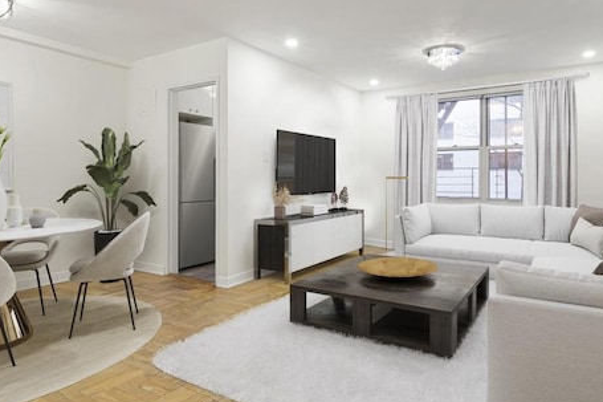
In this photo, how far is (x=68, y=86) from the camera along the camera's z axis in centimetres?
444

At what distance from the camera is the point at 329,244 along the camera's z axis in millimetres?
4954

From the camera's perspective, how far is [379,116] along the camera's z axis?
6.26 metres

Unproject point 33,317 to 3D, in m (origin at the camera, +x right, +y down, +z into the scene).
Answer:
(-2.07, 0.91, 3.29)

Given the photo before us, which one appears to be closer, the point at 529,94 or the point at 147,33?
the point at 147,33

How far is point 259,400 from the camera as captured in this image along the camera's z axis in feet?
6.50

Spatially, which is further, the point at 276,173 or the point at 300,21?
the point at 276,173

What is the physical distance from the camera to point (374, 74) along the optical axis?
17.4 ft

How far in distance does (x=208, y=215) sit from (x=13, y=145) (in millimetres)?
2081

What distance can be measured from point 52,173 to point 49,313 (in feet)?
5.43

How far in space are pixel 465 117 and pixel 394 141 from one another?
3.63ft

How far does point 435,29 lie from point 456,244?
2.18 meters

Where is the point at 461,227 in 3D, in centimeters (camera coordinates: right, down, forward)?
(197, 32, 467)

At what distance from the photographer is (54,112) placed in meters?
4.36

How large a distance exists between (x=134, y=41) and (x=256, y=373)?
3576mm

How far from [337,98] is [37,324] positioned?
4.37 m

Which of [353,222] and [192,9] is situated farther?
[353,222]

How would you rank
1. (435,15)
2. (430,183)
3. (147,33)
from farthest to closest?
(430,183), (147,33), (435,15)

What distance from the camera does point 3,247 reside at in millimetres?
3017

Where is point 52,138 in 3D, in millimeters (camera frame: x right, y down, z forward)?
(-2573, -656, 4358)

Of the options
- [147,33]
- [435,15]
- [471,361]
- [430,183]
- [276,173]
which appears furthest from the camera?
[430,183]

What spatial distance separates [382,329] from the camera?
2629mm

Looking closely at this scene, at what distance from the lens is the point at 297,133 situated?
4.94 m
